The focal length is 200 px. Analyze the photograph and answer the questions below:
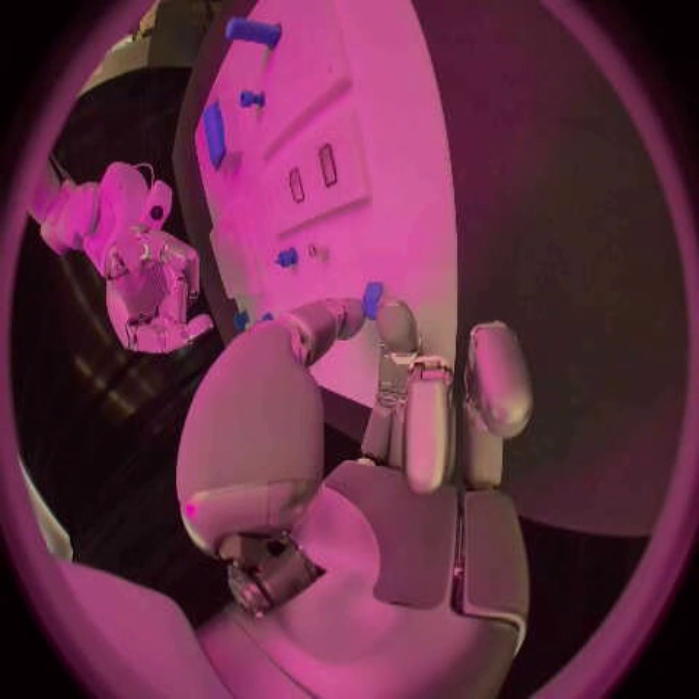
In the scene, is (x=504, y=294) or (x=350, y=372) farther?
(x=350, y=372)

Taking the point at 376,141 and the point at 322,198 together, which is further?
the point at 322,198

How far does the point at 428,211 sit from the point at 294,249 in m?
0.127

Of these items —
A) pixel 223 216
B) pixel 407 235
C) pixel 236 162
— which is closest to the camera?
pixel 407 235

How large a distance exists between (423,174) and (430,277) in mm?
51

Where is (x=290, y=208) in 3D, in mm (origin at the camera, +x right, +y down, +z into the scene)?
(-55, -99, 150)

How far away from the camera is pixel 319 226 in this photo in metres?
0.149

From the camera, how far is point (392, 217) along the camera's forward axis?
113mm

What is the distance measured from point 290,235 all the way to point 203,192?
26.9 centimetres

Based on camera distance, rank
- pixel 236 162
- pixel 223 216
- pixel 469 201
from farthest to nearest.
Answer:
pixel 223 216, pixel 236 162, pixel 469 201

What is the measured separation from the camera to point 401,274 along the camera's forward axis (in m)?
0.128

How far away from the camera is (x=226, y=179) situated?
19.5 cm

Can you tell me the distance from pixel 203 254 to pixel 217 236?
146 millimetres

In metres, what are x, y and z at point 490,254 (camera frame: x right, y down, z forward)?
(0.076, -0.043, 0.090)

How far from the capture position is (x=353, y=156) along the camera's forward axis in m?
0.102

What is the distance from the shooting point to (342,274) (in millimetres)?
157

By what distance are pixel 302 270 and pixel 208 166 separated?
25.2 centimetres

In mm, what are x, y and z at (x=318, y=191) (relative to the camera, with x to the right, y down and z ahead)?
(-26, -94, 127)

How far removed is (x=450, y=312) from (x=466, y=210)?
0.170 feet

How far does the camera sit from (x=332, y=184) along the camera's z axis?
0.118 m

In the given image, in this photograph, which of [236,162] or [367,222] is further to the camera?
[236,162]

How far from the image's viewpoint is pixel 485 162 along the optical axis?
70 millimetres

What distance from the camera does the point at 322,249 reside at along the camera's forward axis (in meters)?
0.158
